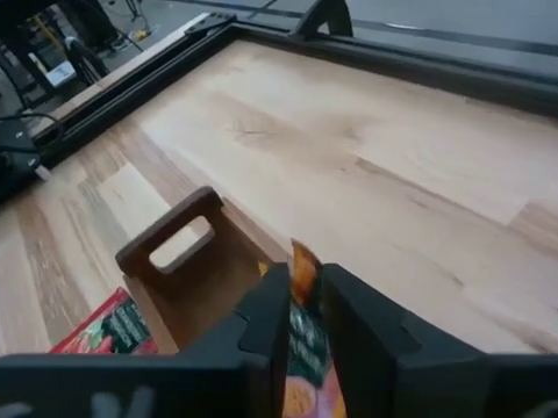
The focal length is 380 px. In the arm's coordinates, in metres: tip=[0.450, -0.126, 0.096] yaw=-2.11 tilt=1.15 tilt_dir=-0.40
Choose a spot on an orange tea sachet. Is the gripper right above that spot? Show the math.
Orange tea sachet: pixel (302, 304)
Going straight down, the gripper lands at: (360, 396)
Offset right in the picture ≈ -0.011 m
Offset up in the picture ≈ 0.015 m
Picture right, in the arm's axes = (cos(yaw), sin(yaw)) = (cos(-2.11), sin(-2.11)) = (-0.513, -0.858)
Picture up, in the arm's axes = (-sin(yaw), cos(yaw)) = (0.858, -0.513)
Move = offset right × picture right + offset up × picture up = -0.011 × (-0.513, -0.858) + 0.015 × (0.858, -0.513) = (0.019, 0.002) m
Target = tip + move = (0.450, -0.126) + (0.019, 0.002) = (0.469, -0.124) m
Distance to move = √(0.019² + 0.002²) = 0.019 m
Lined up (within 0.02 m)? 0.019 < 0.02, so yes
